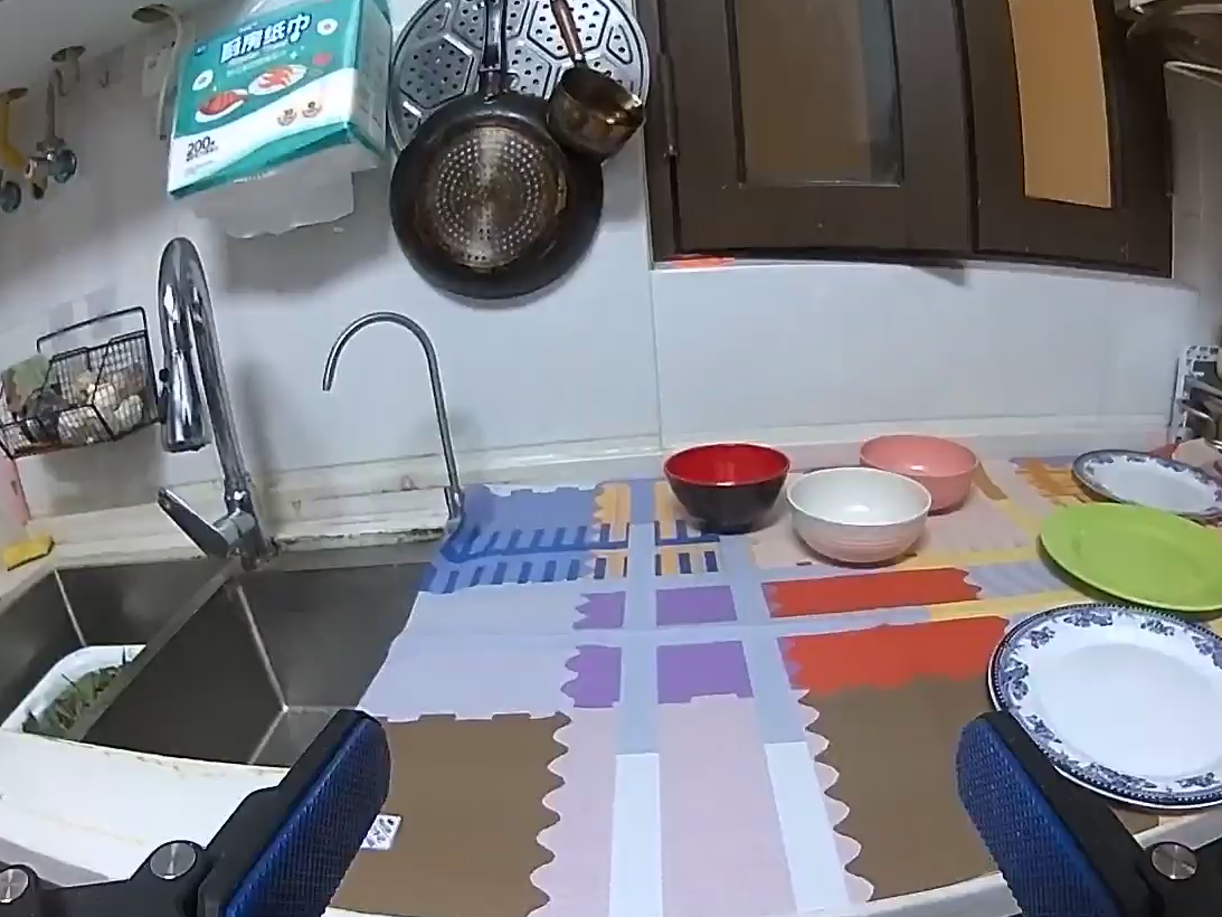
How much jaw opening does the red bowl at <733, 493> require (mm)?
98 mm
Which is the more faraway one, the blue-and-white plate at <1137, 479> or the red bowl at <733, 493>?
The blue-and-white plate
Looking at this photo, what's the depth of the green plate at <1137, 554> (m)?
0.532 m
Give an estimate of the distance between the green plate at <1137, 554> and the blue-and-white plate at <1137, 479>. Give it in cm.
23.0 cm
